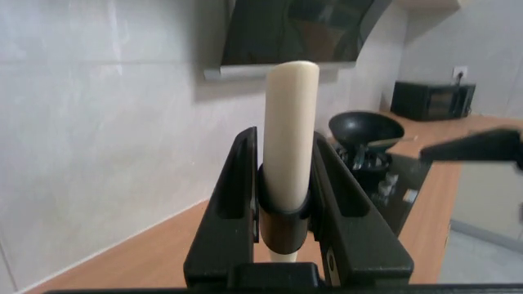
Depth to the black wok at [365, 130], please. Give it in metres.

1.018 metres

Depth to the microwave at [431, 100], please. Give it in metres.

1.456 metres

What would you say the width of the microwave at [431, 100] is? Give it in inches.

8.0 inches

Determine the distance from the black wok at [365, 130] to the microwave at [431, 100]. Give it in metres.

0.723 metres

